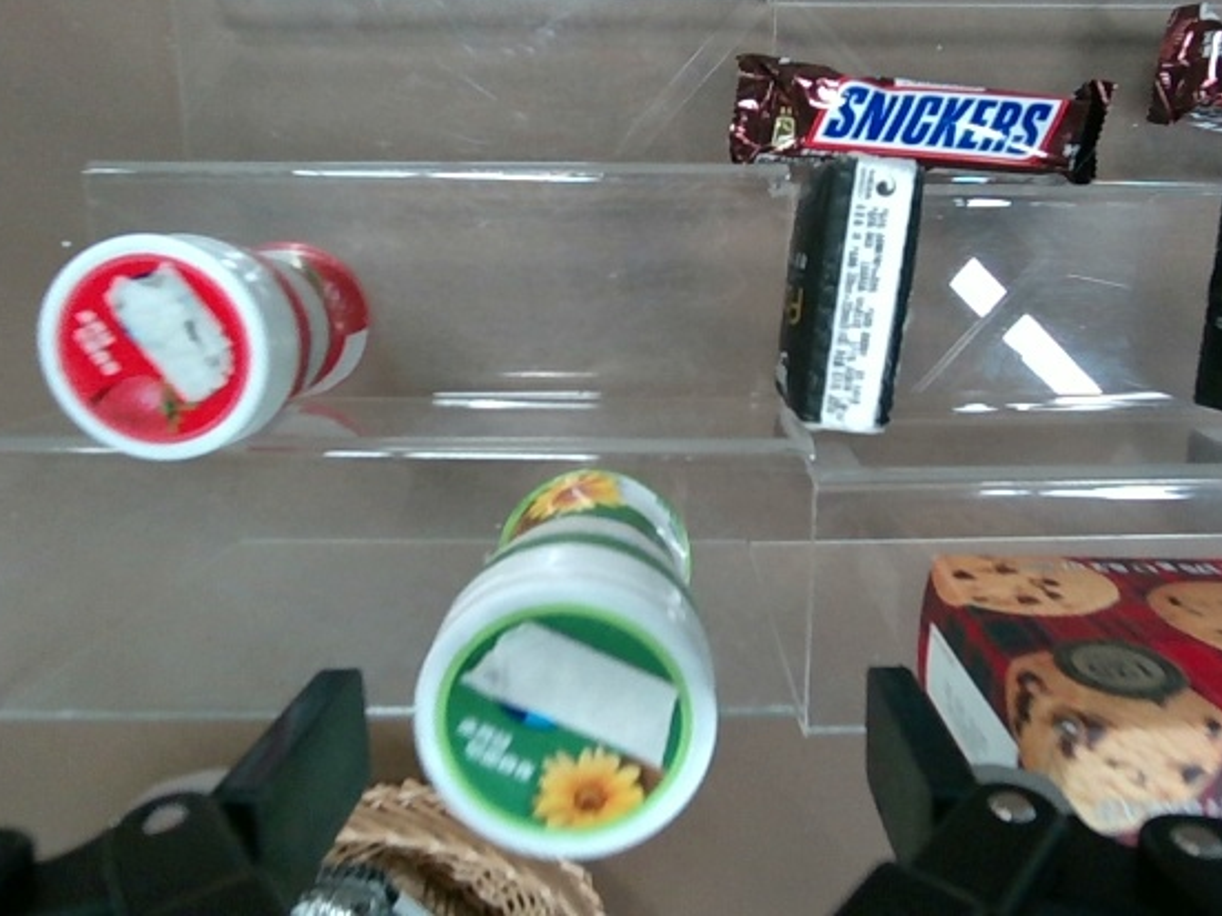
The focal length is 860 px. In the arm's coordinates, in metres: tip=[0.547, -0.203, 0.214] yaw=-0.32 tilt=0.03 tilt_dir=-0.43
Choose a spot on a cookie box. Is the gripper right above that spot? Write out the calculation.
Cookie box: pixel (1152, 706)
Where the gripper would land: (619, 678)
Offset right in the picture ≈ 0.101 m
Offset up in the picture ≈ -0.011 m
Picture right, in the arm's axes = (cos(yaw), sin(yaw)) = (cos(-0.32), sin(-0.32)) = (0.949, -0.315)
Picture up, in the arm's axes = (-sin(yaw), cos(yaw)) = (0.315, 0.949)
Move = offset right × picture right + offset up × picture up = 0.101 × (0.949, -0.315) + (-0.011) × (0.315, 0.949) = (0.092, -0.042) m
New position = tip + move = (0.547, -0.203) + (0.092, -0.042) = (0.639, -0.245) m
Length of the move = √(0.092² + (-0.042)²) = 0.101 m
Lined up (within 0.02 m)? 0.101 ≥ 0.02, so no
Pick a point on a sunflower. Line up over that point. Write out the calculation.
Sunflower: pixel (591, 790)
Where the gripper would land: (619, 678)
Offset right in the picture ≈ -0.006 m
Offset up in the picture ≈ -0.020 m
Picture right, in the arm's axes = (cos(yaw), sin(yaw)) = (cos(-0.32), sin(-0.32)) = (0.949, -0.315)
Picture up, in the arm's axes = (-sin(yaw), cos(yaw)) = (0.315, 0.949)
Move = offset right × picture right + offset up × picture up = -0.006 × (0.949, -0.315) + (-0.020) × (0.315, 0.949) = (-0.012, -0.017) m
New position = tip + move = (0.547, -0.203) + (-0.012, -0.017) = (0.535, -0.220) m
Length of the move = √((-0.012)² + (-0.017)²) = 0.021 m
Lined up before moving (within 0.02 m)? 0.021 ≥ 0.02, so no
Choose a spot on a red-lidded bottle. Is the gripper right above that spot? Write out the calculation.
Red-lidded bottle: pixel (176, 344)
Where the gripper would land: (619, 678)
Offset right in the picture ≈ -0.106 m
Offset up in the picture ≈ 0.059 m
Picture right, in the arm's axes = (cos(yaw), sin(yaw)) = (cos(-0.32), sin(-0.32)) = (0.949, -0.315)
Picture up, in the arm's axes = (-sin(yaw), cos(yaw)) = (0.315, 0.949)
Move = offset right × picture right + offset up × picture up = -0.106 × (0.949, -0.315) + 0.059 × (0.315, 0.949) = (-0.082, 0.089) m
New position = tip + move = (0.547, -0.203) + (-0.082, 0.089) = (0.465, -0.114) m
Length of the move = √((-0.082)² + 0.089²) = 0.121 m
Lined up (within 0.02 m)? 0.121 ≥ 0.02, so no
